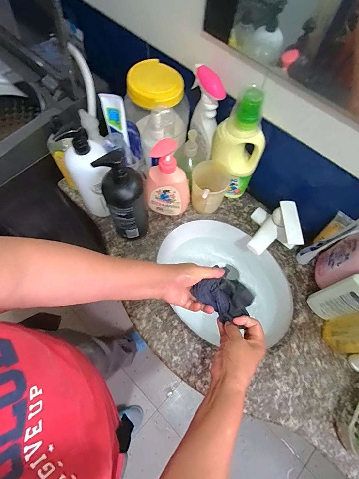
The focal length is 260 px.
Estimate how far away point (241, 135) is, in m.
0.56
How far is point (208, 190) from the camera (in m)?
0.59
